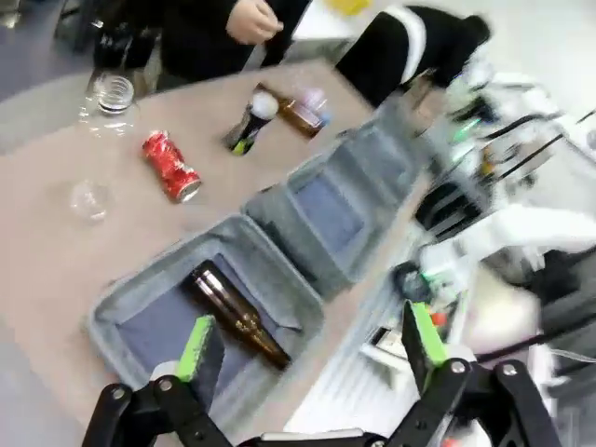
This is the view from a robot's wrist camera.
Question: Which has the larger depth value, the red can @ column 169, row 166 or the Pepsi can @ column 250, row 126?
Answer: The Pepsi can

Question: how much farther is the spot at column 524, row 322 compared to the spot at column 314, row 152
In centimeters, please.
Answer: 38.0 cm

Question: depth from camera for the spot at column 263, row 279
In centimeters, please.
Answer: 53.8 cm

Question: Please report the distance between the lens and the spot at column 67, row 20. In centimeters, please.
Answer: 138.3 cm

Question: Is it the spot at column 337, row 79 or the spot at column 350, row 36 that's closer to the camera?
Answer: The spot at column 337, row 79

Question: Can you estimate how far the Pepsi can @ column 250, row 126 is from the spot at column 337, row 79 in centimeters?
Answer: 67.3 cm

Question: Compute the depth of the spot at column 320, row 179 in camera coordinates. In centimeters, please.
Answer: 76.6 cm

